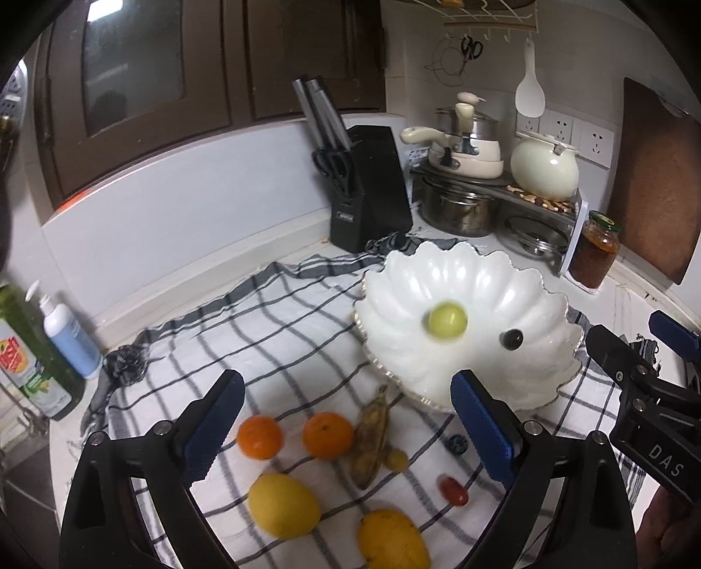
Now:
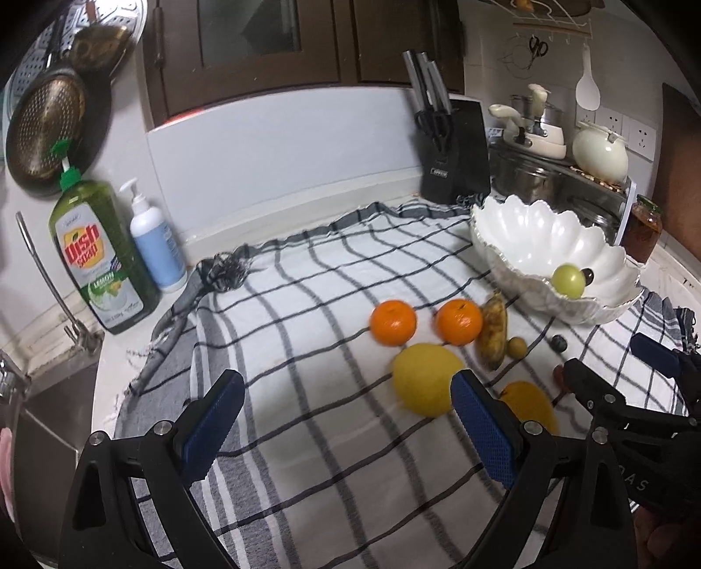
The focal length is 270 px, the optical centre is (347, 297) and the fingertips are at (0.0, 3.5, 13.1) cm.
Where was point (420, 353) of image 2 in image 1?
[264, 486]
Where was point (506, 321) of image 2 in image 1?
[383, 432]
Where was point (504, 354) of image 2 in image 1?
[375, 472]
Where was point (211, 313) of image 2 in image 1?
[120, 410]
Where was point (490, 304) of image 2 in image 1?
[369, 411]
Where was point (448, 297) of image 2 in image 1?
[329, 395]
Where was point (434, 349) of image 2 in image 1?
[279, 480]
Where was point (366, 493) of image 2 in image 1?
out of view
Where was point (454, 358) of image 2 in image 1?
[303, 489]
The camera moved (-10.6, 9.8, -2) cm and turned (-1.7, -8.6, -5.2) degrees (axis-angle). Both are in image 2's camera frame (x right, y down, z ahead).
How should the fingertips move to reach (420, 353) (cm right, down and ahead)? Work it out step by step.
Match in image 1: (264, 486)
Lens distortion: too large to triangulate
Estimated depth ≈ 19.1 cm
Right of the camera ≈ 5.4 cm
Down from the camera ≈ 4.2 cm
Offset = (right, down, depth) - fingertips = (5.4, 4.2, 19.1) - (0.0, 3.5, 13.1) = (5.4, 0.7, 6.0) cm
Between the fingers? no
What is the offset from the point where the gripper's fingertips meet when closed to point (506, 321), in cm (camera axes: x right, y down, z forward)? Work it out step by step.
Match in image 1: (383, 432)
Lens distortion: too large to triangulate
Estimated depth ≈ 24.0 cm
Right of the camera ≈ 16.2 cm
Down from the camera ≈ 2.5 cm
Offset = (right, down, depth) - fingertips = (16.2, 2.5, 24.0) - (0.0, 3.5, 13.1) = (16.2, -1.0, 10.9) cm
Between the fingers? no
